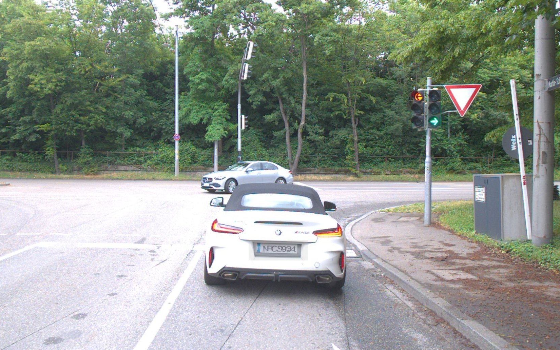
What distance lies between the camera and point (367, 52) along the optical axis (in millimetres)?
39723

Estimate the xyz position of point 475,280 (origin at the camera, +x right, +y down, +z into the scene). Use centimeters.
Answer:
(257, 133, 729)

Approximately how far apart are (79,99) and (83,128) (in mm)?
1835

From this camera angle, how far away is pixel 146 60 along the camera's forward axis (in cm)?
4041

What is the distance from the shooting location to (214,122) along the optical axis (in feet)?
125

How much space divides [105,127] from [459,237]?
31.4 metres

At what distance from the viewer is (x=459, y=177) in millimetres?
38577

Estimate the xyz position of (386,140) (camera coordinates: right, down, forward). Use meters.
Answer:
(7.70, -2.39, 39.89)

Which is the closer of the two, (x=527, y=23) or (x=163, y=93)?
(x=527, y=23)

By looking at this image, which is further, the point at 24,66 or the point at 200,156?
the point at 200,156

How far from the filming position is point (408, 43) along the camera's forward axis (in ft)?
57.2

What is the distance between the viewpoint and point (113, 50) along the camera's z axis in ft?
125

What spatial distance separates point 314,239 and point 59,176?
34136mm

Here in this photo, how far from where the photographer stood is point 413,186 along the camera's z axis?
32108mm

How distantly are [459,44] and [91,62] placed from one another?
91.9 ft

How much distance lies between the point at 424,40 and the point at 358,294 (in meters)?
9.61

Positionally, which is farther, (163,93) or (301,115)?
(163,93)

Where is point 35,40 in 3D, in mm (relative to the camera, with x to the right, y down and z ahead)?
(-15930, -8314, 35247)

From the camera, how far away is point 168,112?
41.3m

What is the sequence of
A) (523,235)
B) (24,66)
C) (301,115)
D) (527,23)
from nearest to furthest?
(527,23)
(523,235)
(24,66)
(301,115)

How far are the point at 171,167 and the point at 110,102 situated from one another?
5978mm

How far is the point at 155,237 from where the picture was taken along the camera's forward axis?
37.2ft

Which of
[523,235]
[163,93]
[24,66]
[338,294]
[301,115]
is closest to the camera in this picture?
[338,294]
